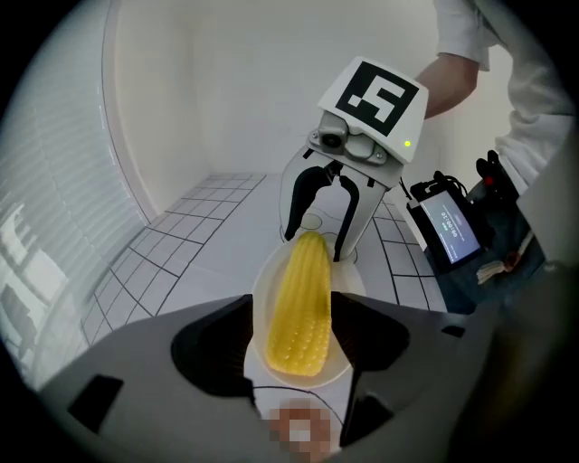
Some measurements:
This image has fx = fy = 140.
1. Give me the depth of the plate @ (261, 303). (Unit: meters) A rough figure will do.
That's 0.14 meters.
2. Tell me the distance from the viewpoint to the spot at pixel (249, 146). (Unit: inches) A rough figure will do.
The spot at pixel (249, 146) sits about 15 inches away.
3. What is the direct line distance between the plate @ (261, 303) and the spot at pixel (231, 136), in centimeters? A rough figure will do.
About 48 centimeters.
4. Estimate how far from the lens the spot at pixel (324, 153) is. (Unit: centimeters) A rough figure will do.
Depth: 13 centimeters.
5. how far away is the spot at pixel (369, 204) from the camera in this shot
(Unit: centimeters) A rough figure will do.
About 12 centimeters from the camera.
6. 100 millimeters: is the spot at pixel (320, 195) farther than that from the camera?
yep
